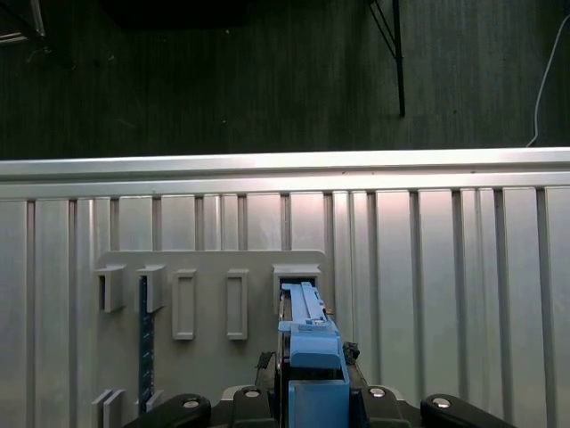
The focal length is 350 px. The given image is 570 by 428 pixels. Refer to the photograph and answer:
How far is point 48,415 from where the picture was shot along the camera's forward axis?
31.7 centimetres

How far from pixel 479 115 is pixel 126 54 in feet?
3.93

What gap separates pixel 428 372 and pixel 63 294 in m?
0.34

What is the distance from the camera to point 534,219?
324 millimetres

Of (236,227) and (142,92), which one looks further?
(142,92)

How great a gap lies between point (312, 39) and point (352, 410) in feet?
4.10

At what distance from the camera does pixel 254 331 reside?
0.31m

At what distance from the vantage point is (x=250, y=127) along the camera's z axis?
1160 millimetres

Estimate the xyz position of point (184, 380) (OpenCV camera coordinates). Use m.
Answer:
(-0.088, 0.143, 0.311)

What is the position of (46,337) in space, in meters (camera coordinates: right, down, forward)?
(-0.217, 0.108, 0.319)

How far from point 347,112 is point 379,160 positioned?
897mm

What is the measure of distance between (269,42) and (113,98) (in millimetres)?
552

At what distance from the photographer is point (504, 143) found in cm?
116.7

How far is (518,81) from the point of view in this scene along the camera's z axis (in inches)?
46.49

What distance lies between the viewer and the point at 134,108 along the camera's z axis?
3.815ft

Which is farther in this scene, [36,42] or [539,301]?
[36,42]

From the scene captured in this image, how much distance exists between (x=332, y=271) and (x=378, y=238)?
0.05 m

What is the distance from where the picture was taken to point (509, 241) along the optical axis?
32.3 centimetres

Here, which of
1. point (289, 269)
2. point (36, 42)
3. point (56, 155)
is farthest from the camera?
point (56, 155)

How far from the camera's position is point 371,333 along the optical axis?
0.32 metres

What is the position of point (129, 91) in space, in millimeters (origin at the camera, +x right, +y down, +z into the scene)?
(-512, -424, 1165)

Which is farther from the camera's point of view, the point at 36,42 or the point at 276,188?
the point at 36,42

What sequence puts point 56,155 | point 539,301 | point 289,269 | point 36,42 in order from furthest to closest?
point 56,155 → point 36,42 → point 539,301 → point 289,269
